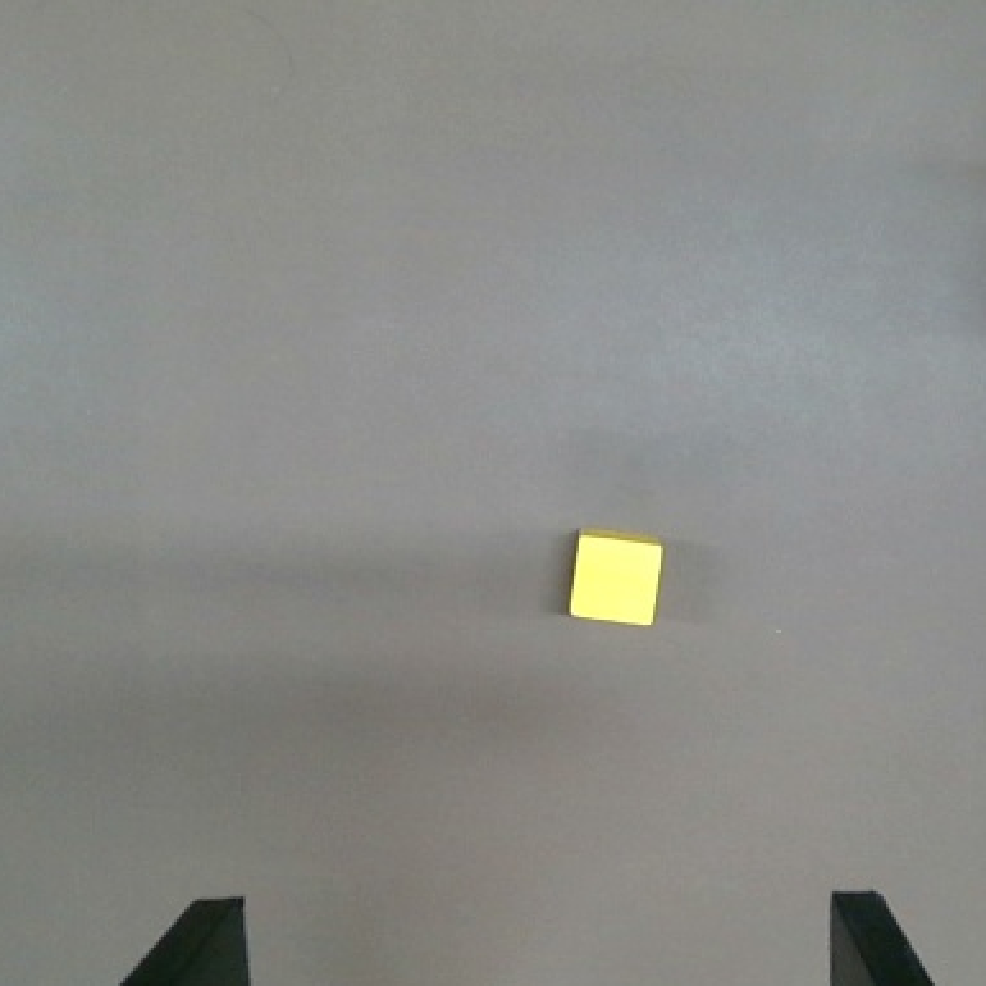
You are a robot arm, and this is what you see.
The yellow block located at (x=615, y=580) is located 0.428 meters from the end effector's fingertips.
